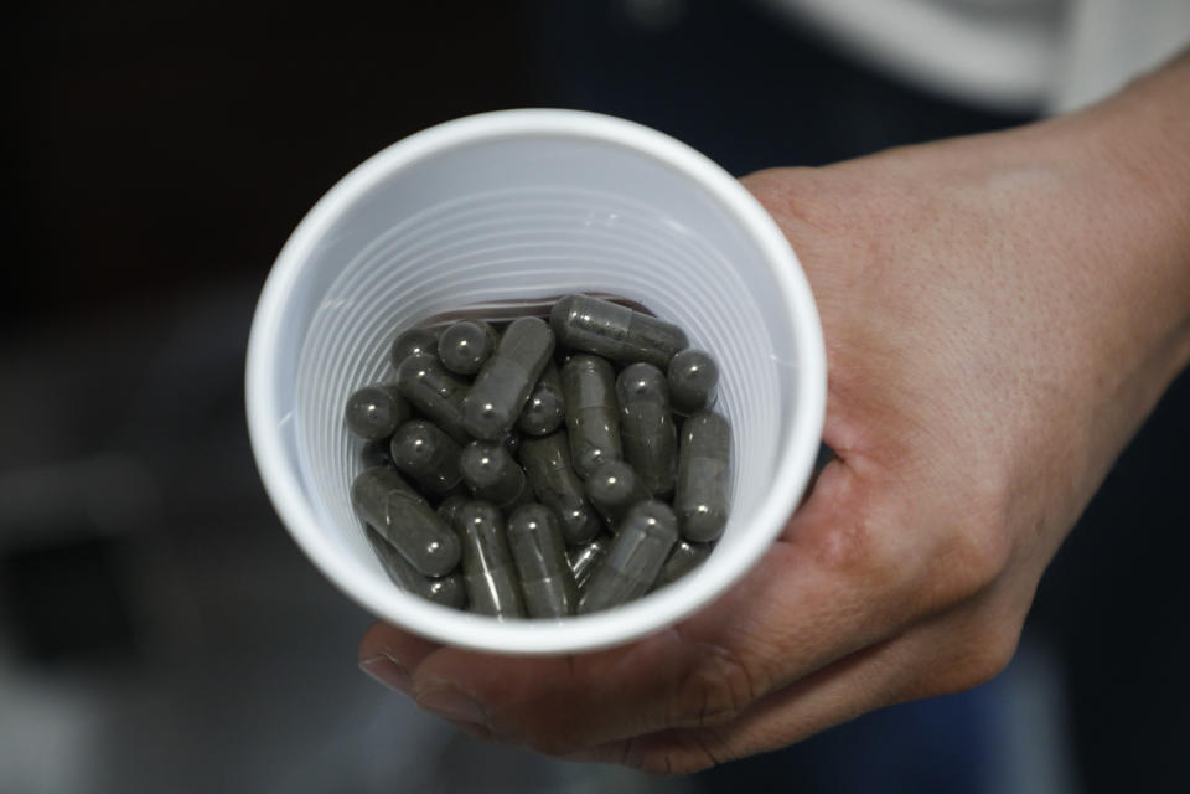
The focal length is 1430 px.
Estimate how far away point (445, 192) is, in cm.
18.7
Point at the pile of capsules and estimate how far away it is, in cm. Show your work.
Position in the image: (542, 459)
Opposite edges: (352, 485), (728, 437)
Apparent span = √((728 - 352)² + (485 - 437)²) = 379 px
Real span ≈ 5.3 cm
Depth = focal length · real span / apparent span = 1430 · 5.3 / 379 = 20.0 cm
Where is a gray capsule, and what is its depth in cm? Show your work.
Position in the image: (615, 331)
Opposite edges: (549, 314), (684, 346)
Apparent span = √((684 - 549)² + (346 - 314)²) = 139 px
Real span ≈ 2.0 cm
Depth = focal length · real span / apparent span = 1430 · 2.0 / 139 = 20.6 cm
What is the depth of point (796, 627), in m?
0.187
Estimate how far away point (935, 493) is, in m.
0.193
